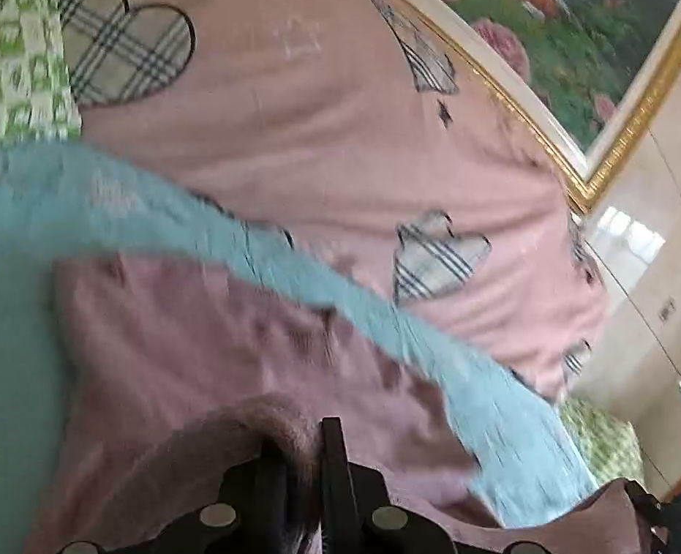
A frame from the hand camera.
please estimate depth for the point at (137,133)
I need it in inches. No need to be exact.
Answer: 21in
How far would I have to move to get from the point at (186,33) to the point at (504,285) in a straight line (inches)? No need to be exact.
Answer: 28in
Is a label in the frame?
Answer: nope
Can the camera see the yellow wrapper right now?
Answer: nope
